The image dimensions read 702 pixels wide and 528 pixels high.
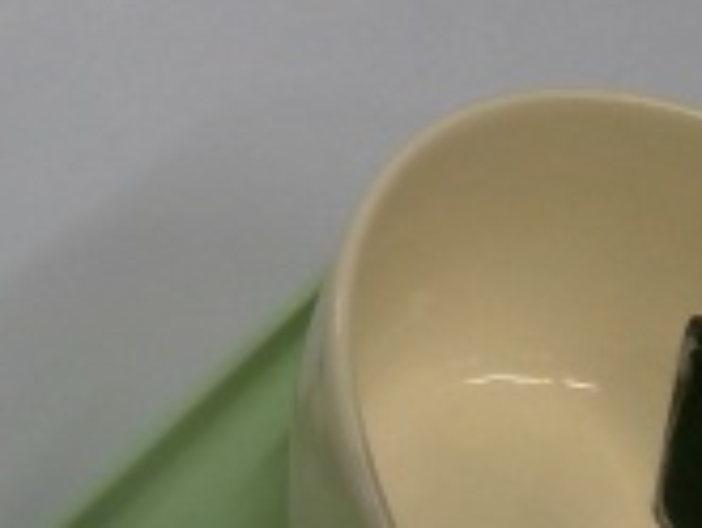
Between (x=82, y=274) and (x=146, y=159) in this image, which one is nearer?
(x=82, y=274)

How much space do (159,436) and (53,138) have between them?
0.255 feet

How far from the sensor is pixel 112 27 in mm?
218

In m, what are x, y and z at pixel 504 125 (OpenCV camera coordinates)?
(0.023, -0.021, 0.151)

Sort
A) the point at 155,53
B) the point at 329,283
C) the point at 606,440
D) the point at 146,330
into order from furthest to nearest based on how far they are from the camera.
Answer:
1. the point at 155,53
2. the point at 606,440
3. the point at 146,330
4. the point at 329,283

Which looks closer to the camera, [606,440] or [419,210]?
[419,210]

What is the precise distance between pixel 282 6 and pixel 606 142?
0.366 ft

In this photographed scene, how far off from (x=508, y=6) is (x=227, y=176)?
12.0cm

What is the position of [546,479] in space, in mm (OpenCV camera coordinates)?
(37, 42, 189)

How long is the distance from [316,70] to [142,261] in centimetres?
7.9

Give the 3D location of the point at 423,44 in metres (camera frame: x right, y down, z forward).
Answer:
(0.018, -0.059, 0.261)

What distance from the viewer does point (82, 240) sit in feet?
0.594

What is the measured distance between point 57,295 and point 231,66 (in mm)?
82

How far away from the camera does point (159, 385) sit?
17.1cm

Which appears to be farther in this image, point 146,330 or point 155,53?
point 155,53

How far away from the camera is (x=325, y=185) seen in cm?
21.7

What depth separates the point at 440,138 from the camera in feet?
0.457

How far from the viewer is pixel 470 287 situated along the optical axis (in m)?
0.177

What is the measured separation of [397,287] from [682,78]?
173 millimetres

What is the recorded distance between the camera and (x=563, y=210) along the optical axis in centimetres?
17.2

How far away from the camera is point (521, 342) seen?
18.9 centimetres

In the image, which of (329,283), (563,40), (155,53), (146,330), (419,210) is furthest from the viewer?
(563,40)

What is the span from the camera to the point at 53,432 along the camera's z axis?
0.156 m
